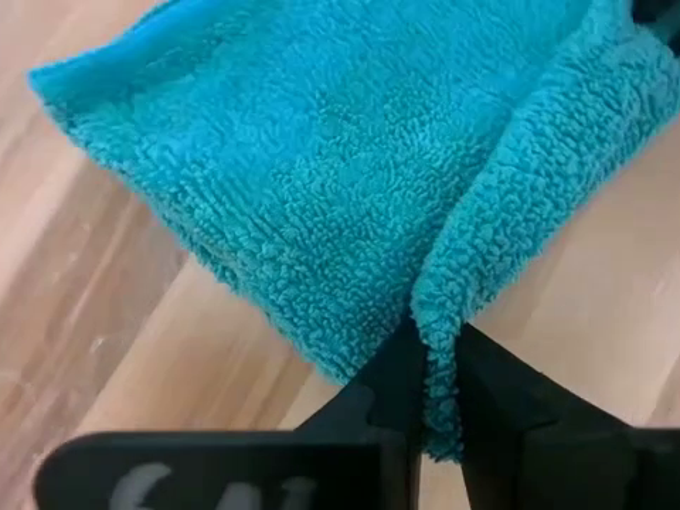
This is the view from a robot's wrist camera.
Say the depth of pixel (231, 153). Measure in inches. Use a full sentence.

Pixel (231, 153) appears at a camera distance of 4.6 in.

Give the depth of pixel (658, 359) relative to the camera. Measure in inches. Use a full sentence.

The image puts pixel (658, 359) at a depth of 4.8 in.

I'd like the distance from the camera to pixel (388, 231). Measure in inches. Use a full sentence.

Pixel (388, 231) is at a depth of 4.5 in.

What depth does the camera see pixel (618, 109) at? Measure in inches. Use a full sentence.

In this image, the depth of pixel (618, 109) is roughly 4.2 in.

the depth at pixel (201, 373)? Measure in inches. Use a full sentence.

Relative to the camera, pixel (201, 373) sits at a depth of 4.9 in.

